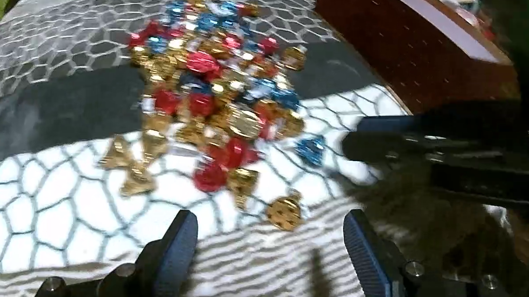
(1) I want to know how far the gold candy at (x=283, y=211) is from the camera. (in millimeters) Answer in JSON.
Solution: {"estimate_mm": 166}
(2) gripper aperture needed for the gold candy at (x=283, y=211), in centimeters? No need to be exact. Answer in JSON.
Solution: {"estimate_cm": 2}
